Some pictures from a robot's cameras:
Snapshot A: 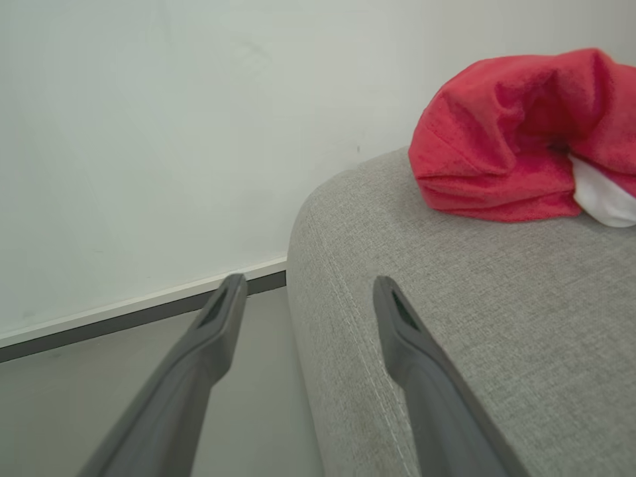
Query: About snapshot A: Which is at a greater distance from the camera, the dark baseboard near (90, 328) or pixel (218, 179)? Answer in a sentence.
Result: For the dark baseboard near (90, 328) versus pixel (218, 179), the deeper object is the dark baseboard near (90, 328).
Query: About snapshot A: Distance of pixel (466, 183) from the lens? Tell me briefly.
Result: The depth of pixel (466, 183) is 0.172 m.
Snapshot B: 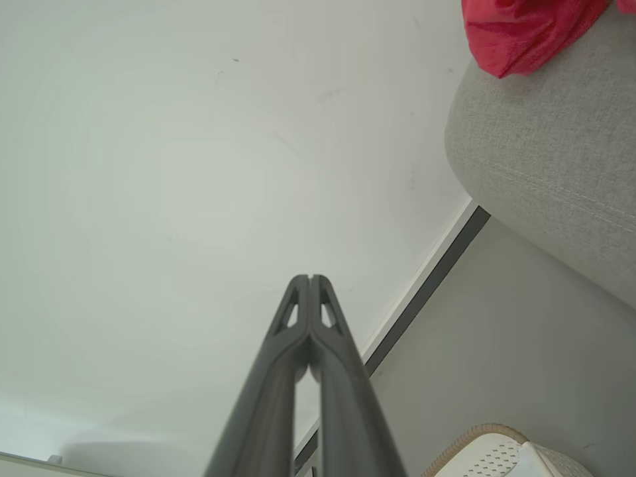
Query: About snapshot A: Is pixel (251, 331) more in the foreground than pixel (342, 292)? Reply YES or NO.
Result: NO
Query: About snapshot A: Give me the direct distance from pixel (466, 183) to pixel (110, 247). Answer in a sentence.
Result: Measured in 3D, the distance from pixel (466, 183) to pixel (110, 247) is 0.586 m.
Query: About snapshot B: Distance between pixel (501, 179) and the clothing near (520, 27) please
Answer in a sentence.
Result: The distance from pixel (501, 179) to the clothing near (520, 27) is 0.117 m.
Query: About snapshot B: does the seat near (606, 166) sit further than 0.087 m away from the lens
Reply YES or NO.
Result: YES
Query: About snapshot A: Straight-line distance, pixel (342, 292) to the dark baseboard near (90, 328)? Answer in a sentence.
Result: A straight line from pixel (342, 292) to the dark baseboard near (90, 328) would be 0.659 m long.
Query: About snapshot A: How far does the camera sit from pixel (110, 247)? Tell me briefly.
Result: Pixel (110, 247) lies at roughly 0.557 m from the camera.
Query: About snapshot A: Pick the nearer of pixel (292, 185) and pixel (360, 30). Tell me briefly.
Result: Depth-wise, of pixel (292, 185) and pixel (360, 30), the nearer is pixel (360, 30).
